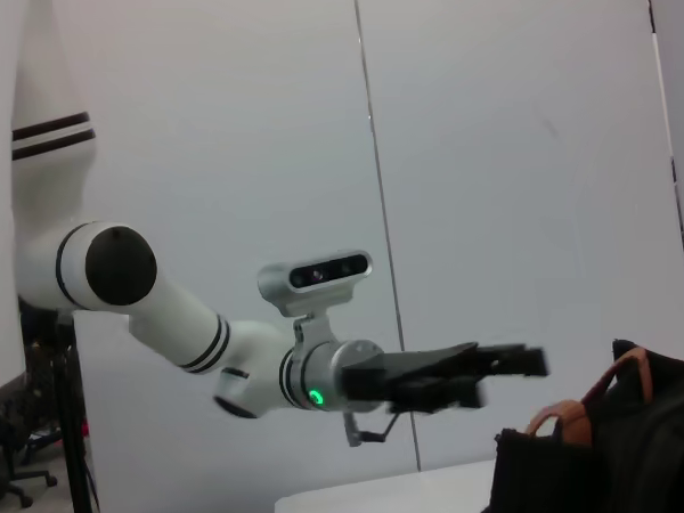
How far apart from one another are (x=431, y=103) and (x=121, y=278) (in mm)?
470

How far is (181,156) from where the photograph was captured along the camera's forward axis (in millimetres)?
820

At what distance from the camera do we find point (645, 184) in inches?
34.30

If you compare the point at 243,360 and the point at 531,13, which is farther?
the point at 531,13

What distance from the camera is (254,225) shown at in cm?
82.9

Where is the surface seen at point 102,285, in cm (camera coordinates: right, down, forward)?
(-17.4, 2.1, 50.9)

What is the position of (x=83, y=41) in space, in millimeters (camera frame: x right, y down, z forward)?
(-296, -247, 807)

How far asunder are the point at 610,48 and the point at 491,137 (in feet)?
0.608

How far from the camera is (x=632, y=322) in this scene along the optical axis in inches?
34.45

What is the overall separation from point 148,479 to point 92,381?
13.5cm

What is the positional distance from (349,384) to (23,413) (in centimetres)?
328.9

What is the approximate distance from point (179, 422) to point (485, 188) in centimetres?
46.7

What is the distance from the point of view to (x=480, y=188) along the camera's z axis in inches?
33.53

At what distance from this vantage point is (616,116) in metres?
0.865

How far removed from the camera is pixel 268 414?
843mm

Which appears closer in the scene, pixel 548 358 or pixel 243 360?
pixel 243 360

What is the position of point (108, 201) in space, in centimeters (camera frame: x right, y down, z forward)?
(-27.2, -6.5, 81.7)

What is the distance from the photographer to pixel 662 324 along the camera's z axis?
0.878 m

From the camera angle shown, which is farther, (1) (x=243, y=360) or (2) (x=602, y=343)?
(2) (x=602, y=343)

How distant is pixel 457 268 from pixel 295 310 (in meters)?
0.327

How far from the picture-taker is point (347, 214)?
837 millimetres
